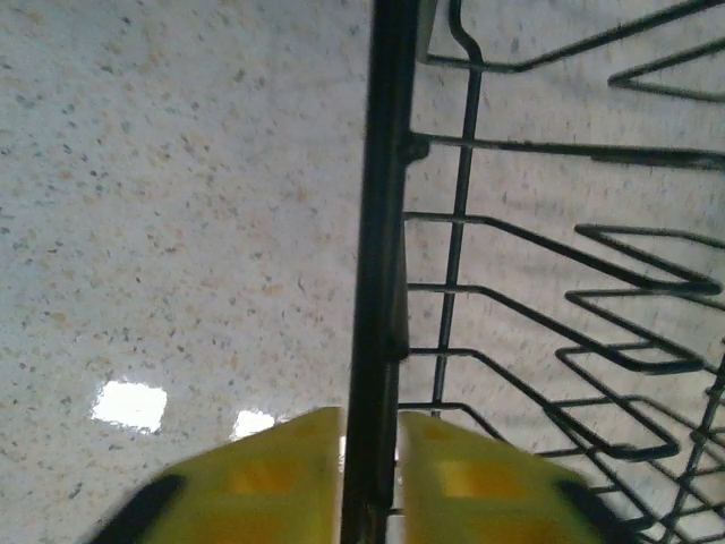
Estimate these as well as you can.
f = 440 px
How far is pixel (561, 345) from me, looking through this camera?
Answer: The camera is 212 millimetres from pixel (561, 345).
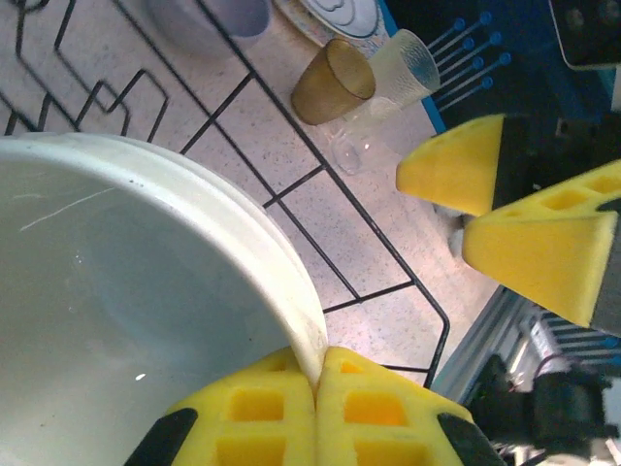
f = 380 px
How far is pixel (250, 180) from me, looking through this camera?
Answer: The camera is 371 millimetres from pixel (250, 180).
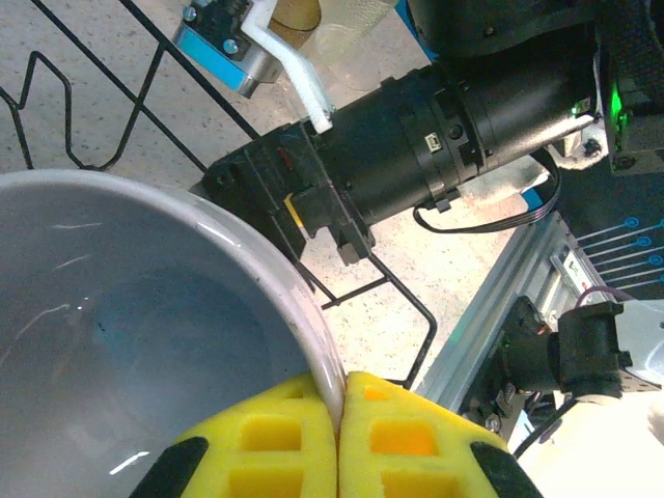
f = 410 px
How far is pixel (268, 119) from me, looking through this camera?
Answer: The camera is 398 millimetres from pixel (268, 119).
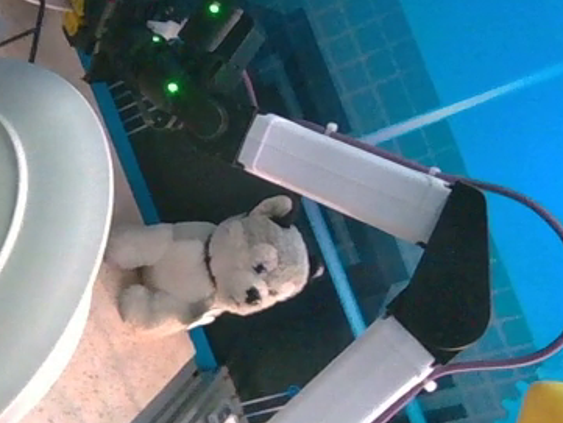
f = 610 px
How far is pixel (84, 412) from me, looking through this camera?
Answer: The camera is 575 millimetres from pixel (84, 412).
